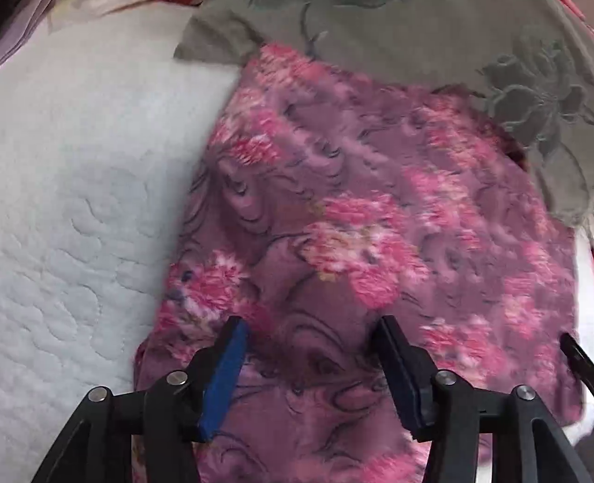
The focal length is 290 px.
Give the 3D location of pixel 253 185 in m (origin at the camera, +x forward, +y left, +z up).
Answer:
(0.121, 0.019, 0.024)

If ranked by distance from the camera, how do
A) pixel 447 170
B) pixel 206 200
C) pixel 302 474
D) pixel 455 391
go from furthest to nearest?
pixel 447 170, pixel 206 200, pixel 302 474, pixel 455 391

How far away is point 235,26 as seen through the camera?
0.183 m

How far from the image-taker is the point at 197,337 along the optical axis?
3.99 inches

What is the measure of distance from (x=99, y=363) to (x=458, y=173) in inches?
9.10

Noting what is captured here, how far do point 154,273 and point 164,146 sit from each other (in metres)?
0.072

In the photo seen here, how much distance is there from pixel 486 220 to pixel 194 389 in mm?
195

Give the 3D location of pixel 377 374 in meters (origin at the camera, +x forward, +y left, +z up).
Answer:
(0.106, -0.033, -0.055)

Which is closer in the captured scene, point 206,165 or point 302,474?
point 302,474

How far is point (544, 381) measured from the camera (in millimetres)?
134

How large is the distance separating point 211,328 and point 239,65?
0.633 feet

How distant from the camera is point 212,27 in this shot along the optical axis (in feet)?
0.606

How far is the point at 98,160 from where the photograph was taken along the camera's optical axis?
12.5 cm

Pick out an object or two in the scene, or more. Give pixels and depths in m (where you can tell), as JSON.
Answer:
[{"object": "white quilted mattress", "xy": [47, 232]}, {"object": "grey flower-patterned pillow", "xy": [419, 27], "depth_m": 0.173}, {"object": "purple floral garment", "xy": [349, 246], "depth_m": 0.119}]

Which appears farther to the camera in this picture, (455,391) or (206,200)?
(206,200)

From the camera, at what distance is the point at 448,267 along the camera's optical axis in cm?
13.7

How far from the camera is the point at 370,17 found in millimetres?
175

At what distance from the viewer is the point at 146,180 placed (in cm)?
13.0
